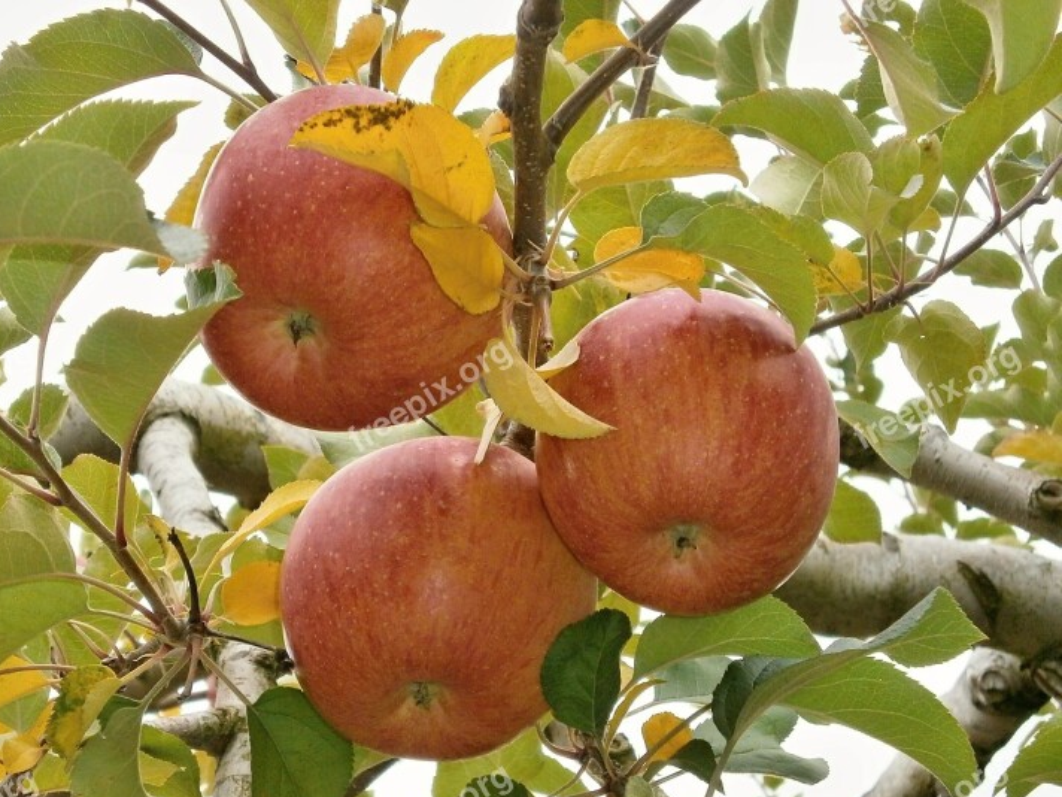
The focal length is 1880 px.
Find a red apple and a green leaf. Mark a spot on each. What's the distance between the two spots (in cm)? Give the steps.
Red apple: at (328, 279), depth ≈ 45.8 cm
Green leaf: at (870, 687), depth ≈ 49.1 cm
Difference in the image plane ≈ 17.3 cm
Depth difference = 49.1 - 45.8 = 3.3 cm
Distance = √(difference in the image plane² + depth difference²) = √(17.3² + 3.3²) = 17.6 cm
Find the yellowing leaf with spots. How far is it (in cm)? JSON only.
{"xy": [410, 155], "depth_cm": 43.0}
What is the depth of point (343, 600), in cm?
47.5
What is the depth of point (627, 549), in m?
0.48
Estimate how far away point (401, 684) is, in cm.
48.6
